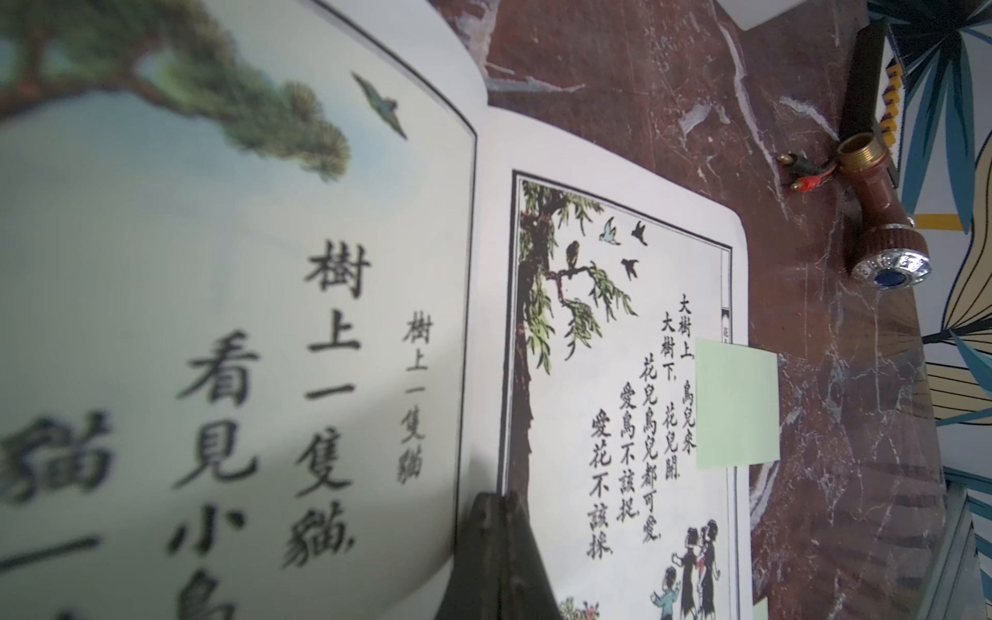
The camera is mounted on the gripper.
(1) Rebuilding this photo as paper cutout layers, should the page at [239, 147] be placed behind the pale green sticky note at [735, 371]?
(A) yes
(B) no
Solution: B
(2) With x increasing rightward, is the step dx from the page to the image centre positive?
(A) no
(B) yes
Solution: B
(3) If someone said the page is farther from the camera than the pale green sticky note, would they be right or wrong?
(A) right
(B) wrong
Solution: B
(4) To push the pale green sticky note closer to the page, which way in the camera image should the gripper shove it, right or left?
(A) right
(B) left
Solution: B
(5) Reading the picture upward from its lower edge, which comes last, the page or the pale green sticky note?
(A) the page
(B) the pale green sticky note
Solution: A
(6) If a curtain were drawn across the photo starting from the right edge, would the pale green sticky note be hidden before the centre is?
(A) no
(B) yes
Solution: B
